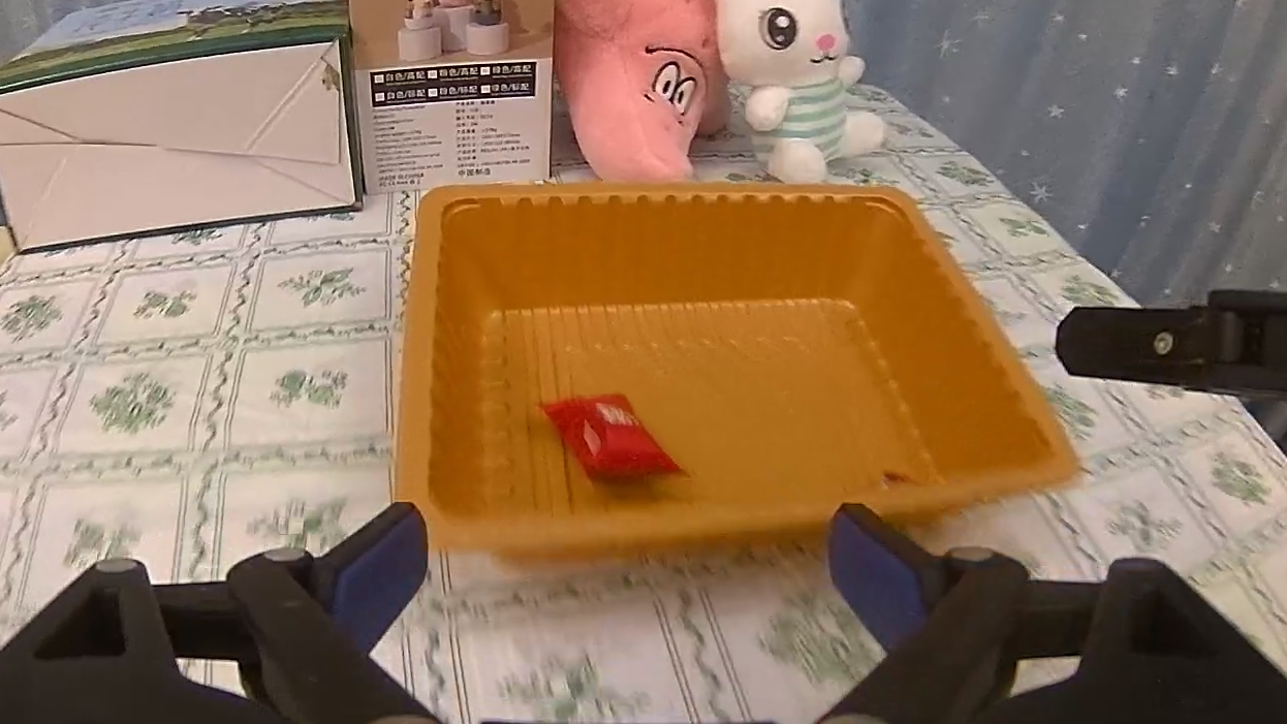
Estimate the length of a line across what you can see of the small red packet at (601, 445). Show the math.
Real size ~ 3.0 cm
Opposite edges: (580, 462), (637, 418)
Size in pixels = sqrt((637 - 580)**2 + (462 - 418)**2) = 72 px
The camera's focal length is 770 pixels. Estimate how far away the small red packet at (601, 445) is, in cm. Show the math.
Depth = focal length * real size / size in pixels = 770 * 3.0 / 72 = 32.1 cm
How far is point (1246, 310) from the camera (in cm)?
11.9
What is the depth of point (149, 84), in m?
0.391
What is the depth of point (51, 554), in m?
0.264
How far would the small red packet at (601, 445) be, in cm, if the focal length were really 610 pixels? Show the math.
Depth = focal length * real size / size in pixels = 610 * 3.0 / 72 = 25.4 cm
